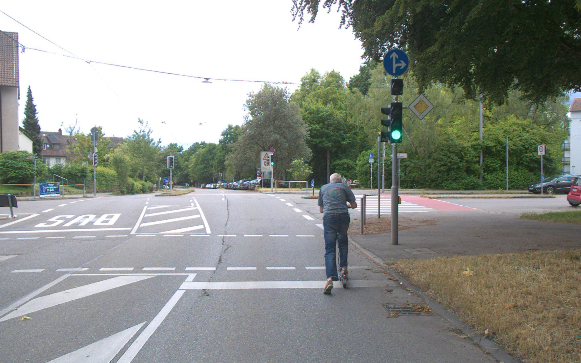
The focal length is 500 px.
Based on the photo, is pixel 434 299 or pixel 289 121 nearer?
pixel 434 299

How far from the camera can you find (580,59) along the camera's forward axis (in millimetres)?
13264

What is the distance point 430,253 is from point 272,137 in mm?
40291

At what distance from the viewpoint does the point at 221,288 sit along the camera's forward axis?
713 cm

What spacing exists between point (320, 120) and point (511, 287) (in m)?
55.4

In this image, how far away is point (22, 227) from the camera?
15836 mm

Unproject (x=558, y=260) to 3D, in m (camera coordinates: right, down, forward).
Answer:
(3.84, 1.08, 7.16)

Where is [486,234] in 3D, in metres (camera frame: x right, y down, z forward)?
(4.91, 1.28, 12.57)

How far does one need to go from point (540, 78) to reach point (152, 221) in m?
13.8

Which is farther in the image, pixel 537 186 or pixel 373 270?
pixel 537 186

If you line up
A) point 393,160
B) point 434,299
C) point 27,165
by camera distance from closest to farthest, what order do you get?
point 434,299
point 27,165
point 393,160

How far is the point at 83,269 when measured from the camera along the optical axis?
8.44 m

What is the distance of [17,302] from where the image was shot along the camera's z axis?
629 cm

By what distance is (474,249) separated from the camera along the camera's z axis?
10.0 metres

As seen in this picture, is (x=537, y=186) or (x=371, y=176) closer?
(x=537, y=186)

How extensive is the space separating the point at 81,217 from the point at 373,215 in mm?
11273

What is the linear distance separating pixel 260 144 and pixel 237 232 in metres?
39.4

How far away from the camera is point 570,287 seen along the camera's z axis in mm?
5597

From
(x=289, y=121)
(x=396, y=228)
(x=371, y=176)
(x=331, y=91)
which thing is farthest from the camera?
(x=331, y=91)

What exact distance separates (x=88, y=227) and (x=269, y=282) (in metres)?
9.93

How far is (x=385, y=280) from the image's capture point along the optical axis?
7.78 m

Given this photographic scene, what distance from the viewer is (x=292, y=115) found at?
52989 millimetres

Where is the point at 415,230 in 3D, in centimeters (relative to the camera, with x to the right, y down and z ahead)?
(355, 132, 1431)
